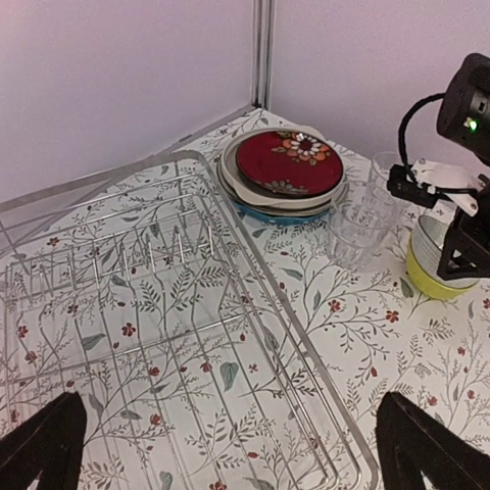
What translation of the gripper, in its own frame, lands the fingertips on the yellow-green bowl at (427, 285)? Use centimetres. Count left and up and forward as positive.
(-23.8, -12.3, 25.3)
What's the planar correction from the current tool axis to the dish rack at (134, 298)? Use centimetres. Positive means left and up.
(11.7, -15.1)
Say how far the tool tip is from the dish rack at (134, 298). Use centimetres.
33.5
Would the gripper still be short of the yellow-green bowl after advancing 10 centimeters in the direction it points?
Yep
